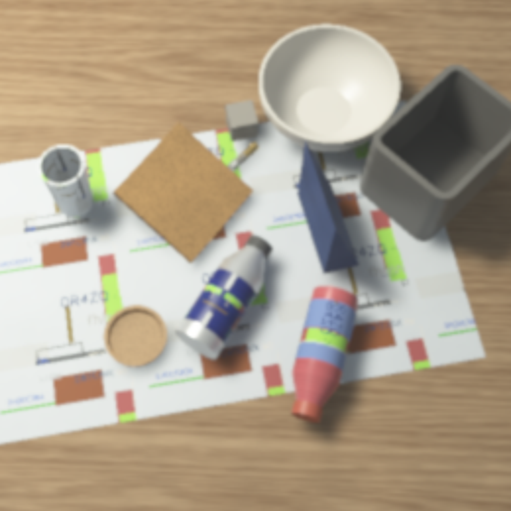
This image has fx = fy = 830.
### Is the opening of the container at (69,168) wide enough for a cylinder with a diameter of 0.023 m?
yes

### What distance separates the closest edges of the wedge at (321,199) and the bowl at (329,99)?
0.026 m

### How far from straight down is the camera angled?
23 degrees

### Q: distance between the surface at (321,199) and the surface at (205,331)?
0.181 m

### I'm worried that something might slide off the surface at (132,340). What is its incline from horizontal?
0 degrees

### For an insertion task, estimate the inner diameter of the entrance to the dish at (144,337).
0.060 m

